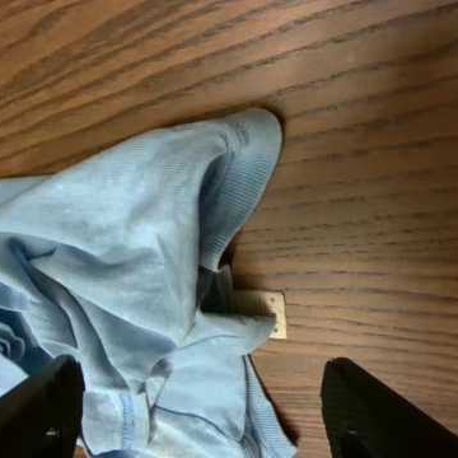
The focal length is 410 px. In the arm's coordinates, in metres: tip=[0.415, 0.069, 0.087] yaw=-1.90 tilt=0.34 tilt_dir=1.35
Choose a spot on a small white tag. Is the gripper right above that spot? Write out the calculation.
Small white tag: pixel (257, 303)
Where the gripper would land: (276, 217)
Gap right in the picture ≈ -0.005 m
Gap up in the picture ≈ -0.046 m
Picture right, in the arm's axes = (cos(yaw), sin(yaw)) = (cos(-1.90), sin(-1.90)) = (-0.323, -0.946)
Picture up, in the arm's axes = (-sin(yaw), cos(yaw)) = (0.946, -0.323)
Move = gap right × picture right + gap up × picture up = -0.005 × (-0.323, -0.946) + (-0.046) × (0.946, -0.323) = (-0.042, 0.020) m
Target = tip + move = (0.415, 0.069) + (-0.042, 0.020) = (0.373, 0.089) m
Length of the move = √((-0.042)² + 0.020²) = 0.047 m
Lined up (within 0.02 m)? 0.047 ≥ 0.02, so no
